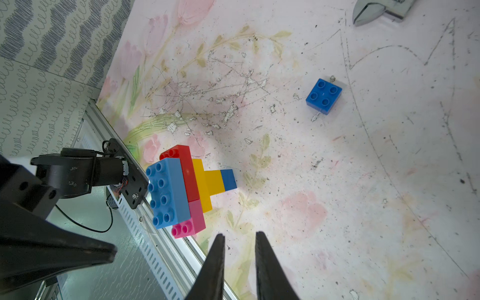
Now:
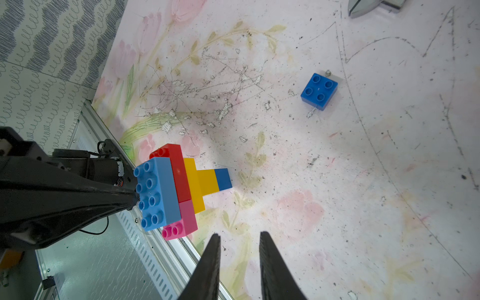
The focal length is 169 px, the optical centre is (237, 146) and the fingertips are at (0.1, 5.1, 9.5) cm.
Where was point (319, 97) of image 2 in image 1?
[323, 101]
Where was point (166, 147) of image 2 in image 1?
[176, 148]
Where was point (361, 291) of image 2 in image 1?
[362, 290]
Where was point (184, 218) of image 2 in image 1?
[193, 216]
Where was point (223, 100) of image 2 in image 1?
[228, 102]
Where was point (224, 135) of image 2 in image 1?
[230, 137]
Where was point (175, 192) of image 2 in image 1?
[185, 192]
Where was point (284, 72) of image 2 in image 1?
[289, 77]
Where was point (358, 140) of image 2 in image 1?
[361, 144]
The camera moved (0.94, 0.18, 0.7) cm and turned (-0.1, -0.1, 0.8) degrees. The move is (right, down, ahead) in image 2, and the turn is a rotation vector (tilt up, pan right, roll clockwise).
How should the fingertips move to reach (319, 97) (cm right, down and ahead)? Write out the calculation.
Match in image 1: (323, 101)
Lens distortion: small
With the camera's turn undone = (323, 101) rotated by (0.1, 0.1, -0.8) degrees = (323, 99)
Disparity in x = 323 − 319 = 4 px, too small to triangulate
Depth ≈ 21.0 cm
Right of the camera ≈ 10.2 cm
Down from the camera ≈ -5.8 cm
Offset = (right, down, depth) − fingertips = (10.2, -5.8, 21.0) − (0.1, 5.1, 9.5) = (10.1, -10.9, 11.5) cm
Between the fingers? no
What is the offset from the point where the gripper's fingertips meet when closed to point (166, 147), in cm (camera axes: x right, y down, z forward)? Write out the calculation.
Match in image 1: (176, 148)
Lens distortion: small
With the camera's turn undone = (176, 148) rotated by (0.1, 0.1, -0.8) degrees = (176, 149)
Disparity in x = 176 − 166 = 10 px
Pixels from centre = 176 − 237 = -61 px
Depth = (focal length × move right − pixels from centre × move ahead) ÷ disparity = (169 × 0.94 − (-61) × 0.7) ÷ 10 = (158.86 − (-42.7)) ÷ 10 = 201.56 ÷ 10 = 20.2 cm
Right of the camera = (x − centre x) × depth ÷ focal length = (166 − 237) × 20.2 ÷ 169 = -8.5 cm
Down from the camera = (y − centre y) × depth ÷ focal length = (147 − 146) × 20.2 ÷ 169 = 0.1 cm
Offset = (right, down, depth) − fingertips = (-8.5, 0.1, 20.2) − (0.1, 5.1, 9.5) = (-8.6, -5.0, 10.7) cm
Between the fingers? no
